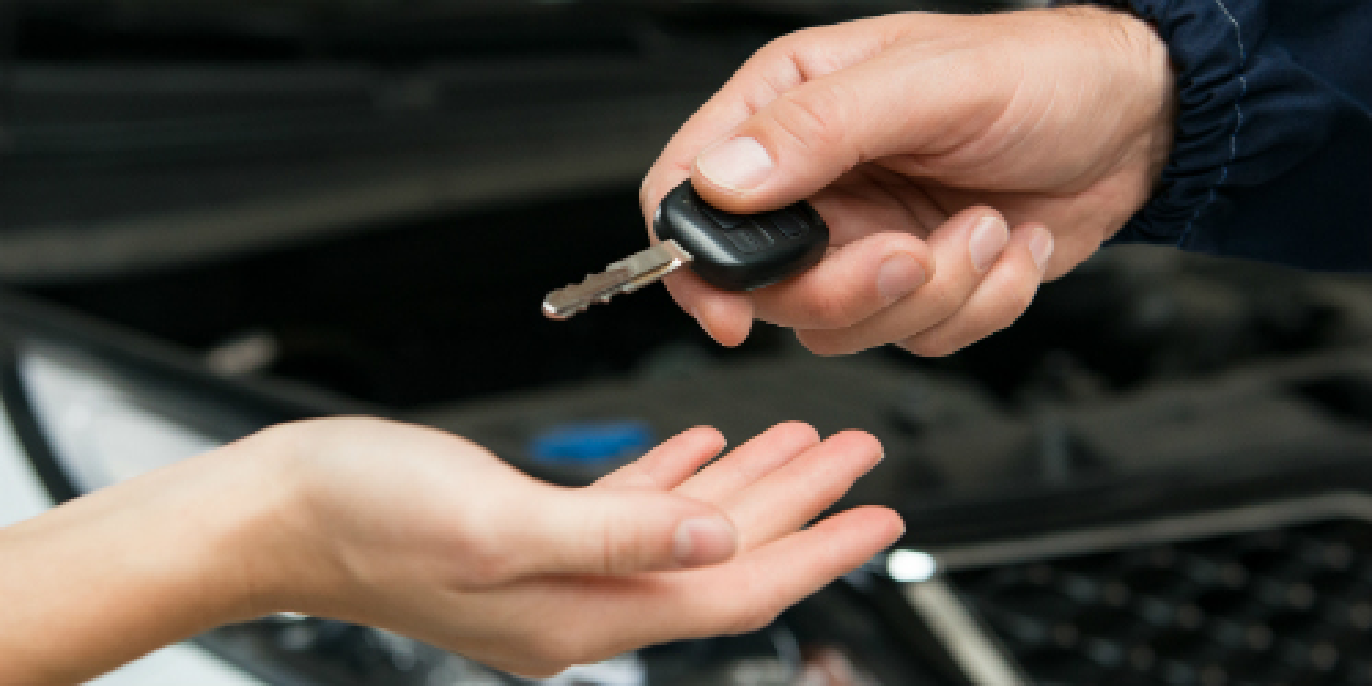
I need to know which of the blue plastic part at (591, 443) and the car key at (706, 251) is farther from the camera.
the blue plastic part

Which of these two is the bigger thing: the car key at (706, 251), the blue plastic part at (591, 443)?
the car key

From the metal key blade at (616, 281), how far is the blue plastic part at (591, 443), in centimeters?
24.1cm

Is the car key at (706, 251)'s width under 2cm?
no

What's your best estimate of how long the metal key blade at (616, 281) is, in centimeters?
4.2cm

For my lab report, what is the width of the metal key blade at (616, 281), in centimeters?
0.8cm

